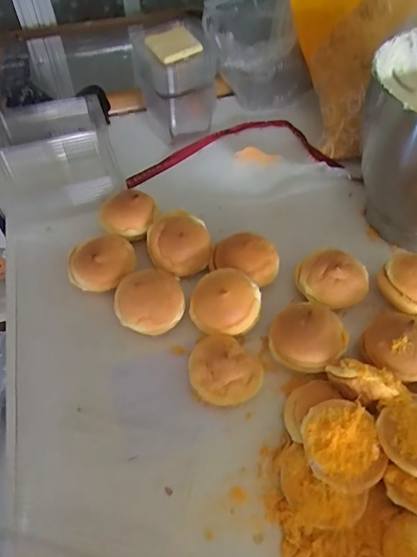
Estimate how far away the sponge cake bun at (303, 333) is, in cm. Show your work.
Endpoints: (268, 337), (348, 337)
Real size ≈ 9.1 cm
Apparent size = 348 - 268 = 80 px
Focal length ≈ 430 px
Distance from the camera = focal length × real size / apparent size = 430 × 9.1 / 80 = 48.9 cm
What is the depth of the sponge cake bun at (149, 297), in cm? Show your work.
Endpoints: (114, 302), (185, 302)
Real size ≈ 8.7 cm
Apparent size = 185 - 114 = 71 px
Distance from the camera = focal length × real size / apparent size = 430 × 8.7 / 71 = 52.7 cm
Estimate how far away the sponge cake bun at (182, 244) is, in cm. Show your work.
Endpoints: (179, 210), (179, 278)
Real size ≈ 9.0 cm
Apparent size = 278 - 210 = 68 px
Distance from the camera = focal length × real size / apparent size = 430 × 9.0 / 68 = 56.9 cm
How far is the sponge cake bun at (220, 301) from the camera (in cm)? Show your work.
Endpoints: (189, 301), (261, 301)
Real size ≈ 8.5 cm
Apparent size = 261 - 189 = 72 px
Distance from the camera = focal length × real size / apparent size = 430 × 8.5 / 72 = 50.8 cm
